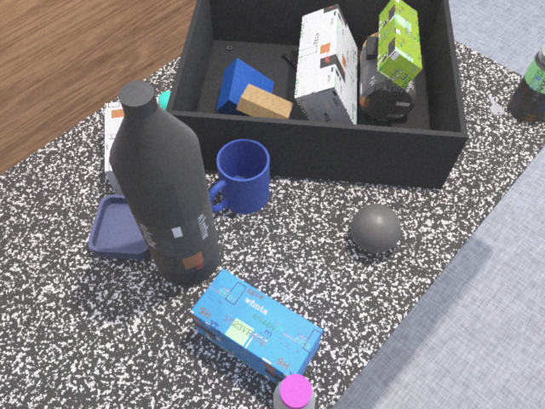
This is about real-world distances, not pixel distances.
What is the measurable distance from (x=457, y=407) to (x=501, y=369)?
15.6 centimetres

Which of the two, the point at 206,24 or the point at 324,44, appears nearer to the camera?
the point at 324,44

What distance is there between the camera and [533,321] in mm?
1309

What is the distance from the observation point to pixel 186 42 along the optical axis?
0.735m

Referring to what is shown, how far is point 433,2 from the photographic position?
80.5 centimetres

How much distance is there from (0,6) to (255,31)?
404 millimetres

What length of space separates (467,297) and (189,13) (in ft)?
3.305

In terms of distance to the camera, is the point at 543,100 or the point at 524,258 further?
the point at 524,258

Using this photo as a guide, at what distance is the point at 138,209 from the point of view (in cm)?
50.1

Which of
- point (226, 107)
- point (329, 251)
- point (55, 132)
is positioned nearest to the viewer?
point (329, 251)

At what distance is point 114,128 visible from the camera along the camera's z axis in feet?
2.367

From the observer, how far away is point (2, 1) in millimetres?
718

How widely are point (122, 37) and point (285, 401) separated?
73.5 cm

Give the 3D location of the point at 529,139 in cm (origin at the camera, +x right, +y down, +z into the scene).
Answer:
(41.2, -10.5, 79.3)

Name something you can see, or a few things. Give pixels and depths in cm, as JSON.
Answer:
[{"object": "mug", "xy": [242, 166], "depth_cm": 73.4}, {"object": "bottle", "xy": [294, 394], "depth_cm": 46.5}]

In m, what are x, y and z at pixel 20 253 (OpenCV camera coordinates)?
(-0.347, 0.068, 0.682)

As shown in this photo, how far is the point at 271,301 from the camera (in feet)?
1.872

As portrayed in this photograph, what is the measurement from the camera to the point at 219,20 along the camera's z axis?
2.867ft
